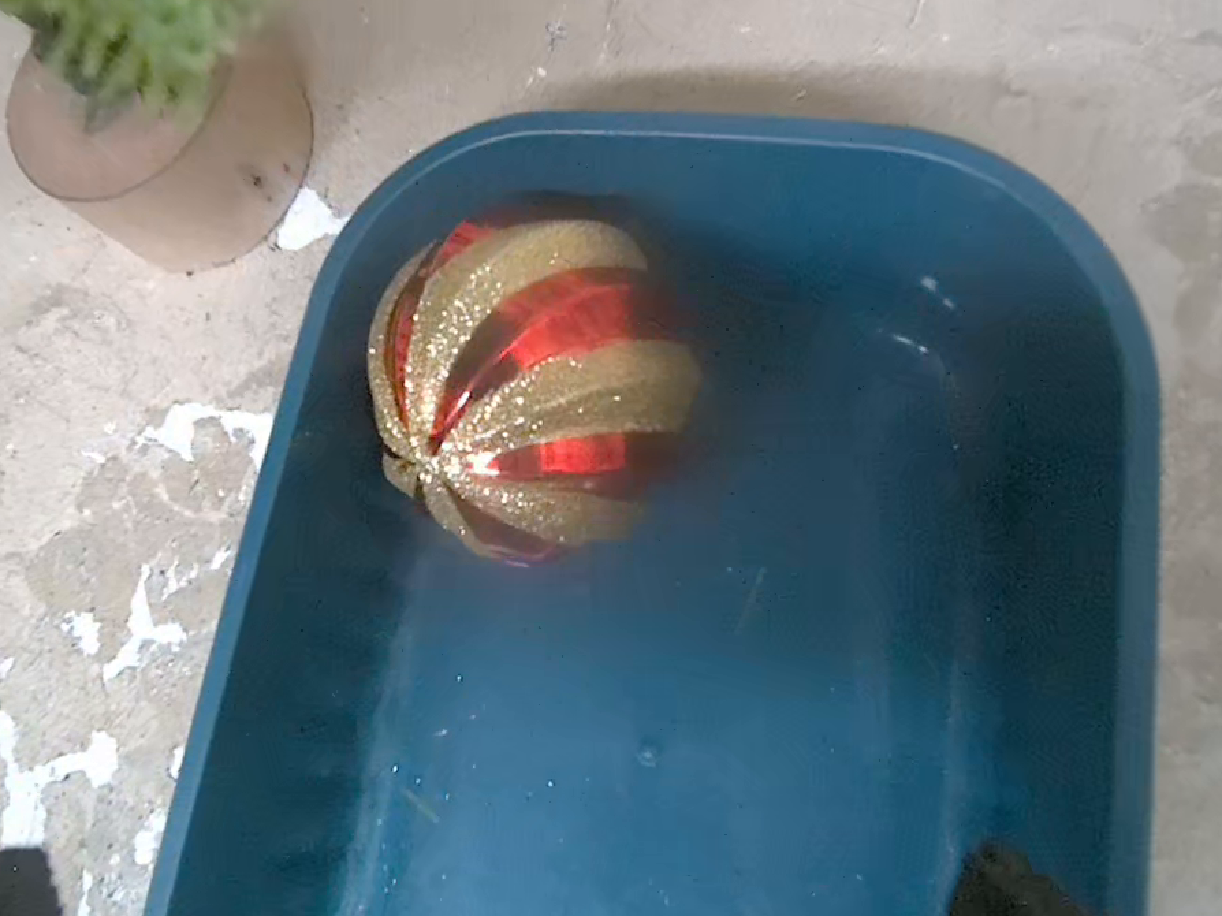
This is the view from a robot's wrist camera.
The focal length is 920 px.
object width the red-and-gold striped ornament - 2.7 inches
